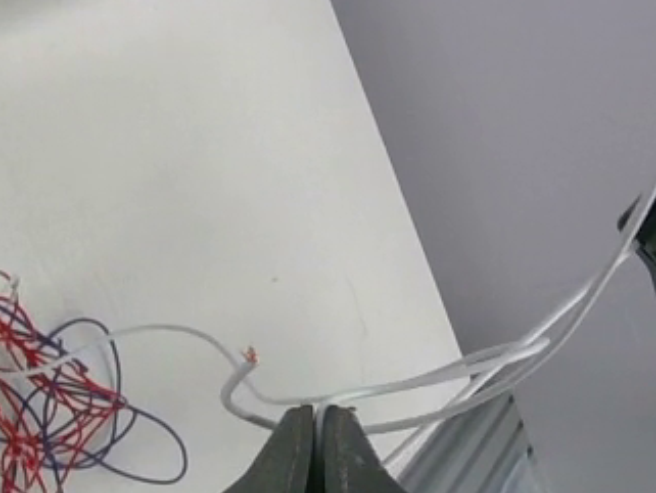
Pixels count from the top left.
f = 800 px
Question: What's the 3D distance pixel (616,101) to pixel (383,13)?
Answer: roughly 0.224 metres

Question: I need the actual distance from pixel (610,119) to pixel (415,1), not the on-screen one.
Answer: roughly 0.202 metres

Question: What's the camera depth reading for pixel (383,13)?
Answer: roughly 0.760 metres

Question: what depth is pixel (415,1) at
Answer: roughly 0.744 metres

